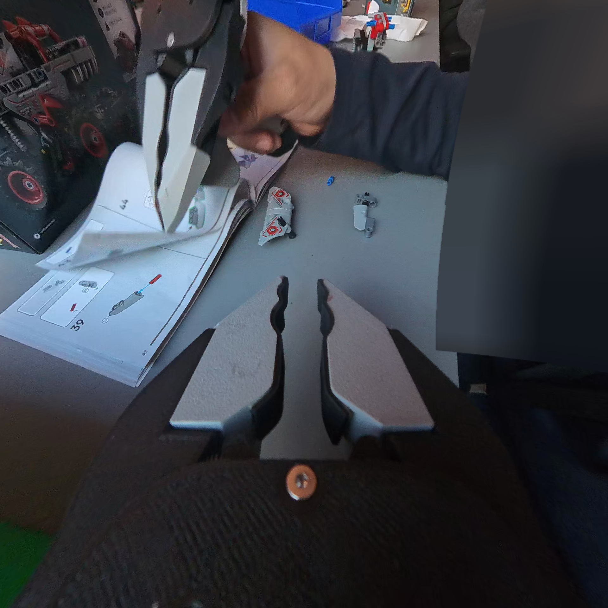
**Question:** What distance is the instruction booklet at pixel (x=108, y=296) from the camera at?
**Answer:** 20.0 centimeters.

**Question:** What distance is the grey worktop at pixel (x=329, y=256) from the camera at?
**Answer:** 24.1 centimeters.

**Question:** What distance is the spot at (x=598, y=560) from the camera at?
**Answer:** 14.3 centimeters.

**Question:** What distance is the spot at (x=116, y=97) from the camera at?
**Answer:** 27.3 centimeters.

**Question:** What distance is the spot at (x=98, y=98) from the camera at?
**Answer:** 25.3 centimeters.

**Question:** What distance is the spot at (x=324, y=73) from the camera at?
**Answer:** 19.8 centimeters.

